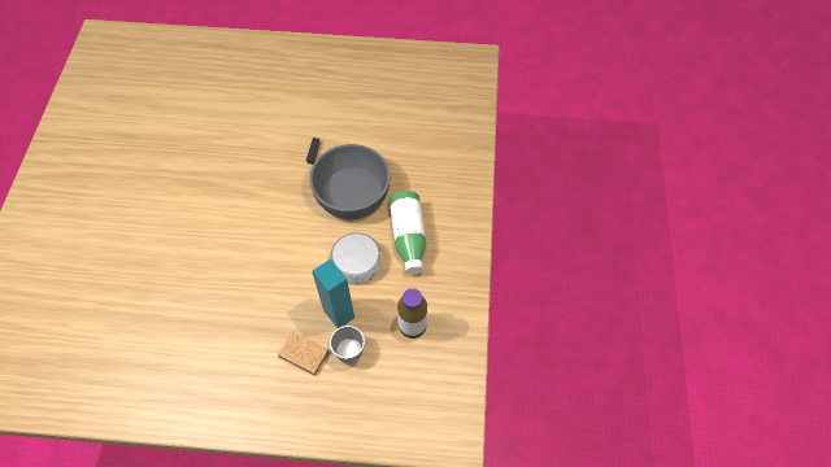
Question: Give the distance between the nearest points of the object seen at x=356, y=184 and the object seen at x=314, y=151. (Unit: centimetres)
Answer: 3 cm.

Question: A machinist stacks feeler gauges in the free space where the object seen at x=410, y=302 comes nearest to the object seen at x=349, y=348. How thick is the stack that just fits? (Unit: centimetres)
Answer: 6 cm.

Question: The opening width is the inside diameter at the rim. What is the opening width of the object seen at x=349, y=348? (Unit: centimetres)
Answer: 5 cm.

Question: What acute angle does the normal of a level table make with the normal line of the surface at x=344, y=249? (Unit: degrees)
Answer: 0 deg.

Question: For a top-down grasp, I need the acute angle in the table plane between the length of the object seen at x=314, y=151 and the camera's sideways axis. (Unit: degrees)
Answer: 80 deg.

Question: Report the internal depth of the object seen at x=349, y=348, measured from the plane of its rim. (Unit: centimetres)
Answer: 4 cm.

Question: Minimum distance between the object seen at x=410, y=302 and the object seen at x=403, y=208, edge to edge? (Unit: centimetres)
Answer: 6 cm.

